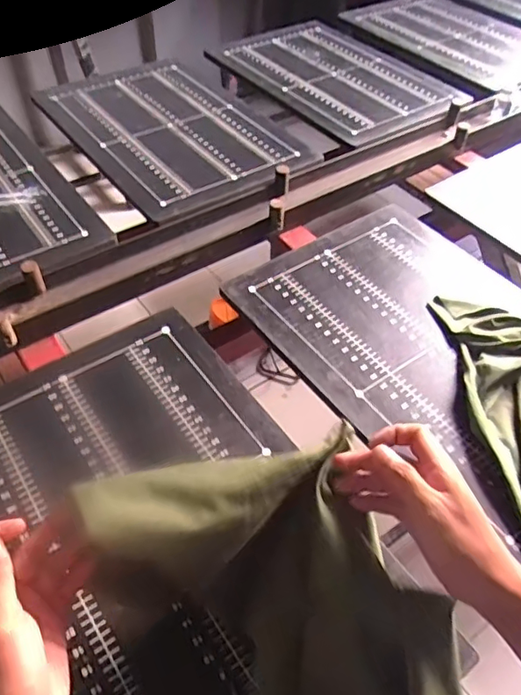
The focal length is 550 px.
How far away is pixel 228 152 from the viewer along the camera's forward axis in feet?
3.699

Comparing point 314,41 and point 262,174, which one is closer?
point 262,174

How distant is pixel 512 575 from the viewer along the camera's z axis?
37.0 centimetres

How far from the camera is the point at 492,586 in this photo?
1.212 feet

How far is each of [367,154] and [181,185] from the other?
374mm

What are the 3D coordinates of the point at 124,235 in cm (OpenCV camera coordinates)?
(-23.3, -19.3, 95.4)

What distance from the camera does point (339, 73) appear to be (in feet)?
4.418

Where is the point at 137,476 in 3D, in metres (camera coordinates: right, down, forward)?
(-0.087, 0.090, 0.389)

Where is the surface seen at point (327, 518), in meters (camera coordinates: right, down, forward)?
(0.053, 0.134, 0.435)

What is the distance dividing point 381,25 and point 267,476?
151.3cm

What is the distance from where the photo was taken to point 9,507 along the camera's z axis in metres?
0.632

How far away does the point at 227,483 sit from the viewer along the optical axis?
1.297 ft

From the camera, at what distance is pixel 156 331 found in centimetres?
80.4

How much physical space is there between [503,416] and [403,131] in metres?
0.703

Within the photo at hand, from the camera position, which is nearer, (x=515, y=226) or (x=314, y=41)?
(x=515, y=226)

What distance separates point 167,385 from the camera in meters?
0.739

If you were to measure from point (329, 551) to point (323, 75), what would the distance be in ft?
4.025

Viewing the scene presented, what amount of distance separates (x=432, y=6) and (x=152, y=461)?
167.3 centimetres

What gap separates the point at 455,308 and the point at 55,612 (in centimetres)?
67.4

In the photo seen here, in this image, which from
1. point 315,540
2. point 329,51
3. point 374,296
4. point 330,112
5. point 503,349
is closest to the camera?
point 315,540

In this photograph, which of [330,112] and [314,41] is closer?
[330,112]

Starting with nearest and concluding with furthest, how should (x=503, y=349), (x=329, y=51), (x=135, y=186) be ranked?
(x=503, y=349)
(x=135, y=186)
(x=329, y=51)

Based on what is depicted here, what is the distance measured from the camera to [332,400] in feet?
2.444
